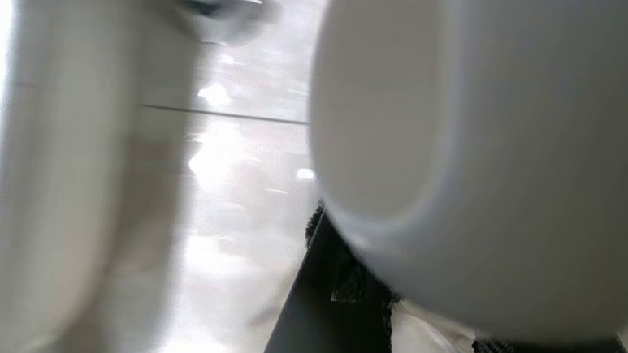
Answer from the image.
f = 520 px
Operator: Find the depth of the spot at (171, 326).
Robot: 68.4cm
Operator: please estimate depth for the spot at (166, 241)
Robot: 69.3cm
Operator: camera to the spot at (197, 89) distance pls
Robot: 70.8cm
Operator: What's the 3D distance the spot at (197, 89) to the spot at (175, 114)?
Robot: 4.4cm
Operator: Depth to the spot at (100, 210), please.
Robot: 66.7cm
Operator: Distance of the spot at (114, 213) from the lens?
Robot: 69.0cm
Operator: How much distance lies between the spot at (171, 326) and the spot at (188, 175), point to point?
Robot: 19.3cm
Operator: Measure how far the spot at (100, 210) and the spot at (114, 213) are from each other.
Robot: 2.4cm
